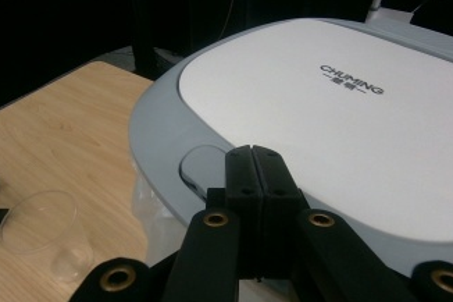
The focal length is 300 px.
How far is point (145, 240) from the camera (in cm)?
37.6
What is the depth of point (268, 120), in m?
0.135
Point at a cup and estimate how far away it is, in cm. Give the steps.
Position in the image: (42, 231)
Edge pixels: (14, 206), (92, 255)
Span in pixels = sqrt((92 - 14)^2 + (255 - 206)^2) = 92 px
Real span: about 9.8 cm
Distance = focal length * real span / span in pixels = 300 * 9.8 / 92 = 32.0 cm
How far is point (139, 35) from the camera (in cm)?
148.6
